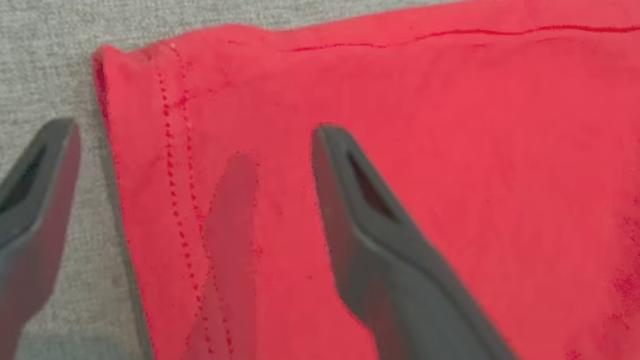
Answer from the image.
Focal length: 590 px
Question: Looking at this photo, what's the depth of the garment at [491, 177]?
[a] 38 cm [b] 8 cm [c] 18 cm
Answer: c

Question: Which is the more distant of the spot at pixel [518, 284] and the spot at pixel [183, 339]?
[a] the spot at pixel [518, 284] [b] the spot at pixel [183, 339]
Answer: a

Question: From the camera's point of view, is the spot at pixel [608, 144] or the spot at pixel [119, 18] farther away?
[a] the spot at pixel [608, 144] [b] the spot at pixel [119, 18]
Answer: a

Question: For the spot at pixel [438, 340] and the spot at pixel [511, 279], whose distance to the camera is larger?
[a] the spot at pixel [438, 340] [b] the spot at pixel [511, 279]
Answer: b

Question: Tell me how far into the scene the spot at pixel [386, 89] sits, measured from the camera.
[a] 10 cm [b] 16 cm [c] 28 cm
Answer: b

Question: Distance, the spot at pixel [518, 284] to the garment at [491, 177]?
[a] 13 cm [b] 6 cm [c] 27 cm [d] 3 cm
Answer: d

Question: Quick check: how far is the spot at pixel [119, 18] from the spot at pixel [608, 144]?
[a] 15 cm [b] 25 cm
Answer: a

